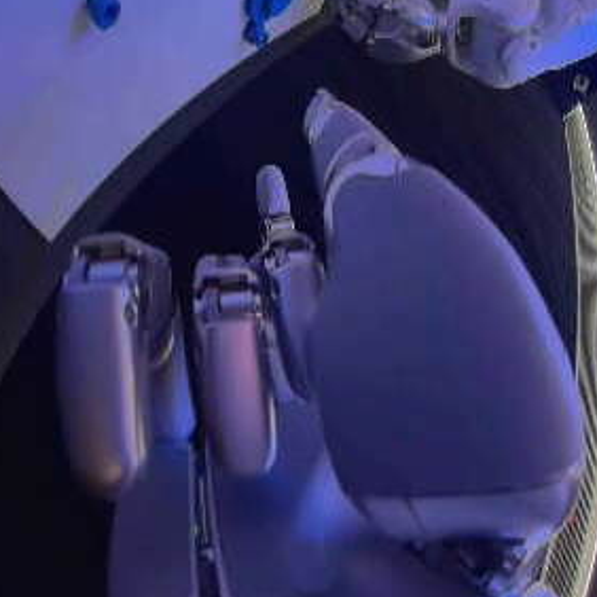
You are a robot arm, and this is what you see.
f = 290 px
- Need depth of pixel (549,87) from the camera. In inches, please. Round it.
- 61 in
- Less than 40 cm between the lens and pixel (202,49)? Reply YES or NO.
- YES
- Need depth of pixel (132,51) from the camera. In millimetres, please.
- 137 mm
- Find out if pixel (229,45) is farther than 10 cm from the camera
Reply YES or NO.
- YES
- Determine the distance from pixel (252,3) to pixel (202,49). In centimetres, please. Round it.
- 5 cm
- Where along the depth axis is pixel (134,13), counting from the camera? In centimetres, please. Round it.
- 11 cm
